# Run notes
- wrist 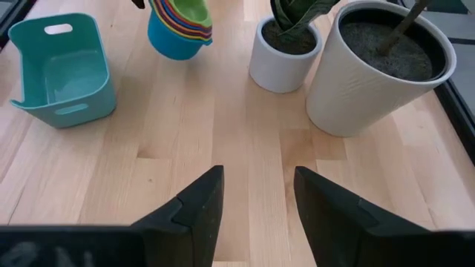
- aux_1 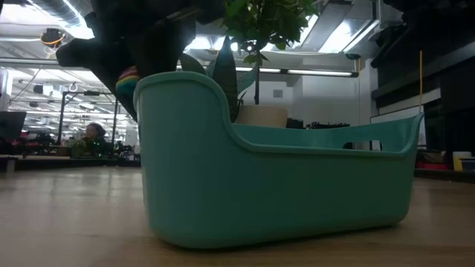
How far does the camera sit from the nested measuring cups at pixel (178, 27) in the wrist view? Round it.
29 centimeters
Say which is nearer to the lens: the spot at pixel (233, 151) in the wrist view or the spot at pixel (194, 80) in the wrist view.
the spot at pixel (233, 151) in the wrist view
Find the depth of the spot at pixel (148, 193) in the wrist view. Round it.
28 centimeters
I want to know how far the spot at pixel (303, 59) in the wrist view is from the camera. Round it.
32 centimeters
